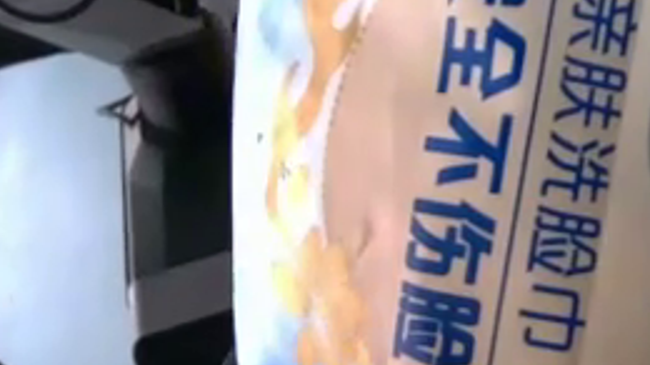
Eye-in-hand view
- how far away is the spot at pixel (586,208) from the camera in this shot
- 59 mm
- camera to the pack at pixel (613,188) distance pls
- 59 mm
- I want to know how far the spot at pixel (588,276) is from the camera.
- 59 mm
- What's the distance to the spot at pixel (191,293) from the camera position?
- 707 mm
